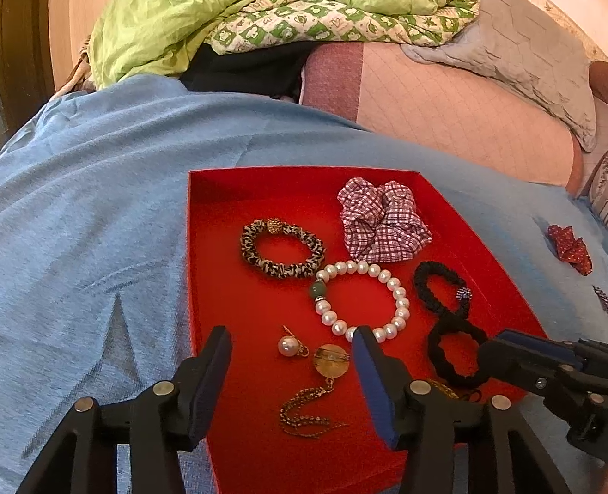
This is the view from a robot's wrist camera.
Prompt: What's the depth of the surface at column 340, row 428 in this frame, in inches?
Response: 5 inches.

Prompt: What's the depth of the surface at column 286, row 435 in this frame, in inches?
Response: 5 inches.

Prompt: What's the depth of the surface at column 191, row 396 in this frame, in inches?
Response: 3 inches.

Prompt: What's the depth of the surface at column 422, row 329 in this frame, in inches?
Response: 7 inches.

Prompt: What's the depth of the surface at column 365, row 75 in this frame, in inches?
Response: 18 inches.

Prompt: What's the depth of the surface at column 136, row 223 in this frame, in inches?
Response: 8 inches.

